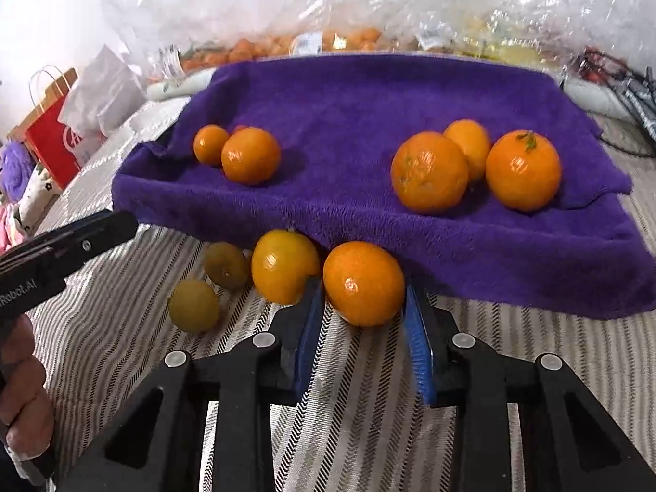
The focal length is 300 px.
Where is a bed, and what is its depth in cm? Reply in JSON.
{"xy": [527, 343], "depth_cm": 11.1}
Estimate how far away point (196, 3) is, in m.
0.295
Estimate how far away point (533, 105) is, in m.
0.216
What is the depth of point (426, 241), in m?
0.118
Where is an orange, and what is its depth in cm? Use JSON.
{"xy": [364, 283], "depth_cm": 10.6}
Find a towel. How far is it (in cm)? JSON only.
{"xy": [358, 108], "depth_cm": 25.1}
